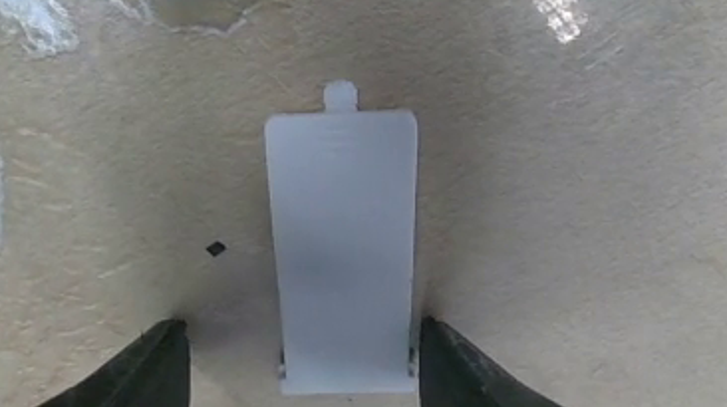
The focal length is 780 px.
Question: To grasp the thin flat white lid, what opening width is needed? (Unit: m) Leave out the unit.
Answer: 0.025

Question: Work out how far the thin flat white lid is from the camera's viewpoint. (Unit: m) Leave out the unit.
Answer: 0.138

